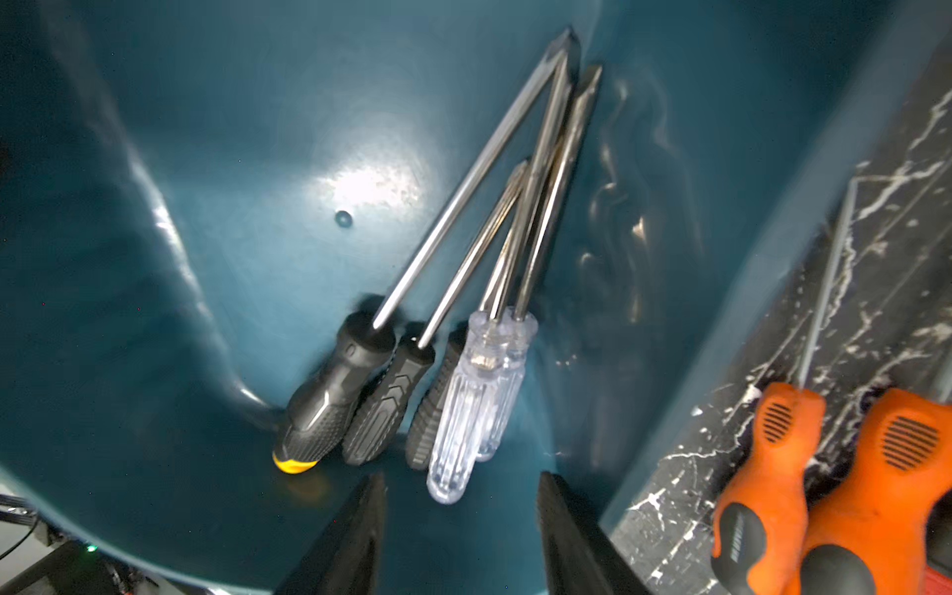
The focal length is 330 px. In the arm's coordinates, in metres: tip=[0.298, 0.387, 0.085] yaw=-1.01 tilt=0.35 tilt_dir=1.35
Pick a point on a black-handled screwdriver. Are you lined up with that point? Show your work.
Black-handled screwdriver: pixel (378, 418)
Where the gripper would land: (485, 432)
Offset right in the picture ≈ -0.046 m
Offset up in the picture ≈ -0.004 m
Picture right, in the arm's axes = (cos(yaw), sin(yaw)) = (cos(-1.01), sin(-1.01)) = (0.532, -0.847)
Picture up, in the arm's axes = (-sin(yaw), cos(yaw)) = (0.847, 0.532)
Move = offset right * picture right + offset up * picture up = -0.046 * (0.532, -0.847) + (-0.004) * (0.847, 0.532) = (-0.028, 0.037) m
Goal = tip + move = (0.298, 0.387) + (-0.028, 0.037) = (0.270, 0.424) m
Length of the move = sqrt((-0.028)^2 + 0.037^2) = 0.046 m
Lined up (within 0.02 m)? 0.046 >= 0.02, so no
